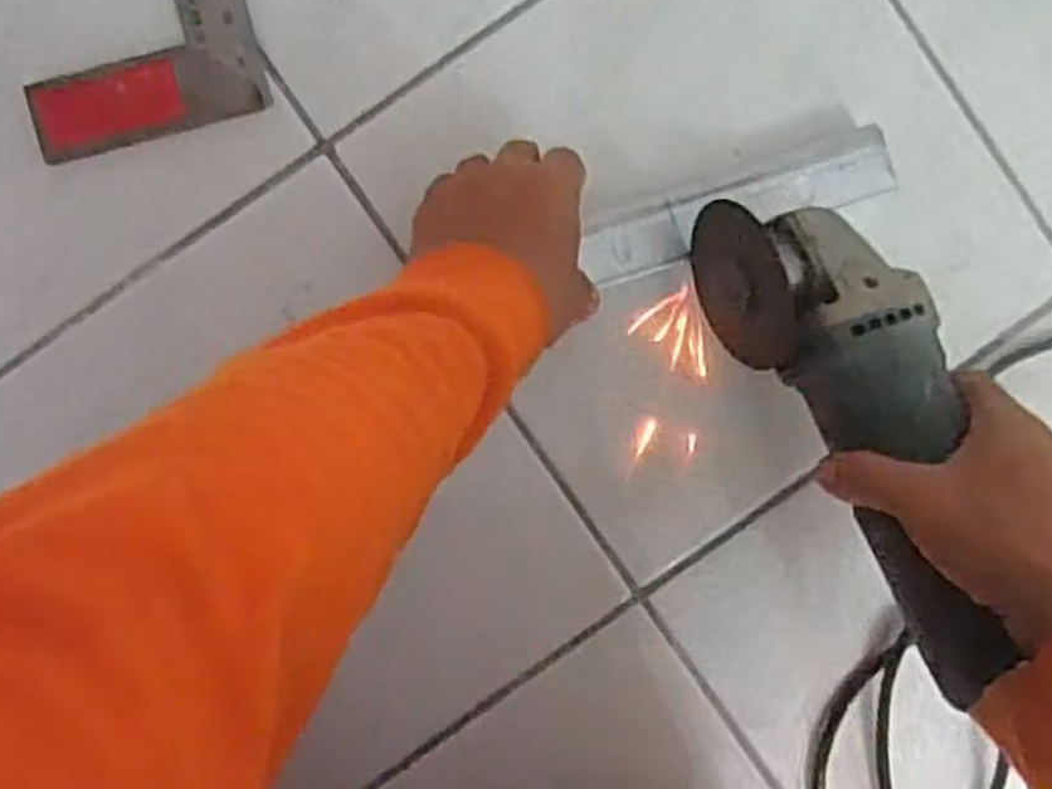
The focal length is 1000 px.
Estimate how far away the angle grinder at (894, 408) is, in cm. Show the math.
Edges: (715, 199), (1013, 670)
Actual size ~ 26.8 cm
Size in pixels = sqrt((1013 - 715)**2 + (670 - 199)**2) = 557 px
Distance from the camera = focal length * actual size / size in pixels = 1000 * 26.8 / 557 = 48.1 cm
